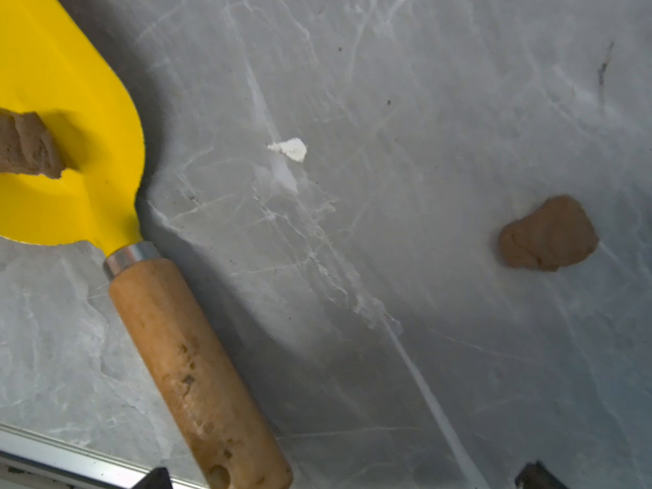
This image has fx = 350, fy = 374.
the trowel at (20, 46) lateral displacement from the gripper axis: Left: 11 centimeters
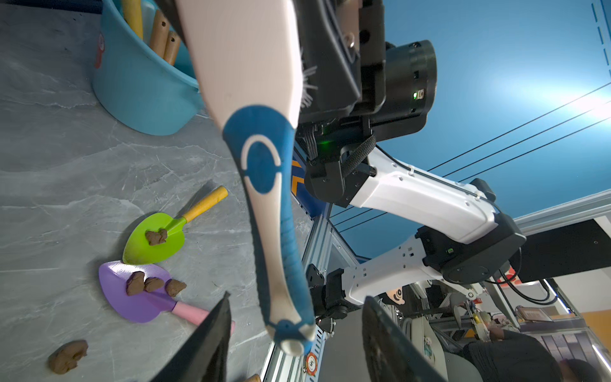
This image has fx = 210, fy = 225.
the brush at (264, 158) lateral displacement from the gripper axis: Left: 1 centimeter
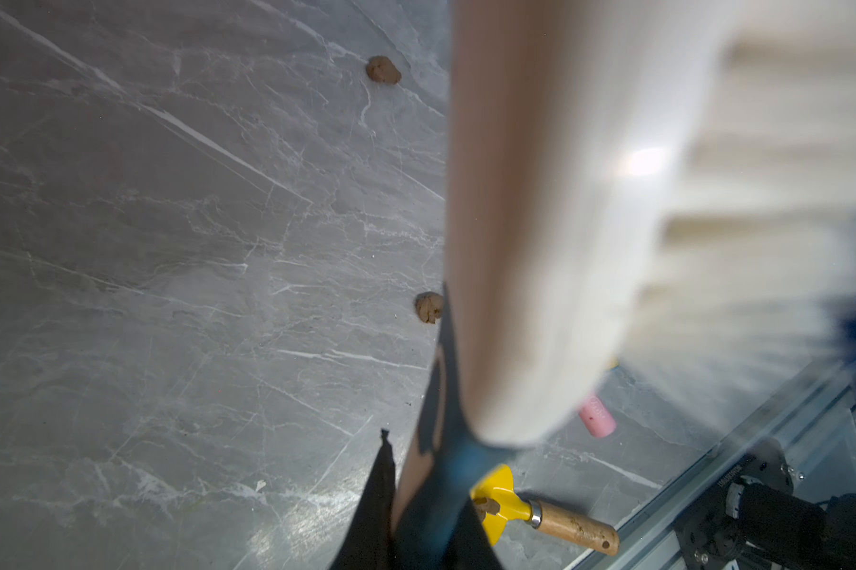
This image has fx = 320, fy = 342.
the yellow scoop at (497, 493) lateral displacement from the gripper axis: Right: 7 centimeters
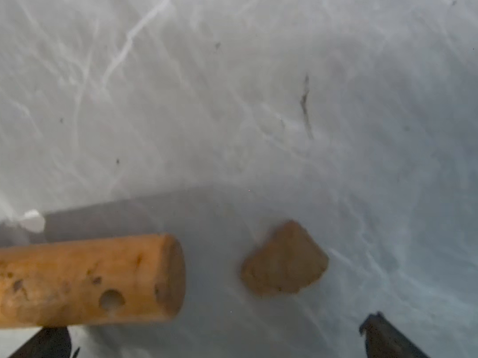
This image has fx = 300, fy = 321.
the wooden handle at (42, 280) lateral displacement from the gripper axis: Left: 5 centimeters
